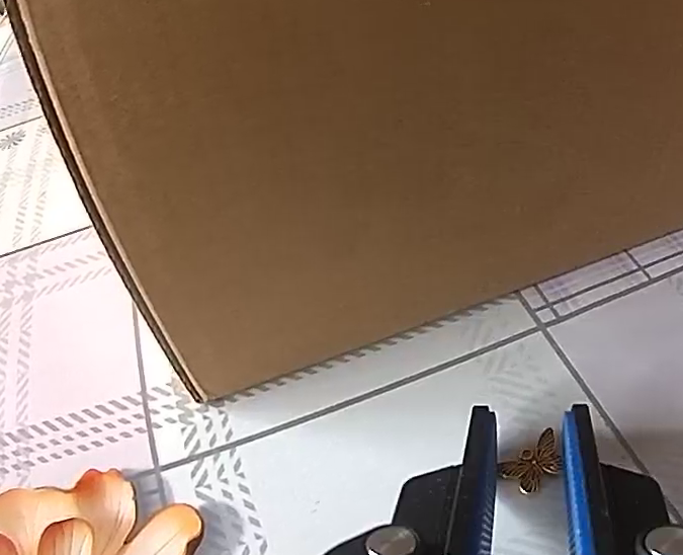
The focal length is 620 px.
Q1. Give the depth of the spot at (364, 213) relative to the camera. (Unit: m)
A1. 0.121

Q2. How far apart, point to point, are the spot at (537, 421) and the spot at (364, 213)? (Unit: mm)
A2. 60

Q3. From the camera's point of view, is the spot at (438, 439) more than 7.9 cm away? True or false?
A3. true

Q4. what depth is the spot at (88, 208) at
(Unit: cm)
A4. 10.3

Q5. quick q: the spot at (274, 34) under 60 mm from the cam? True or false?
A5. false

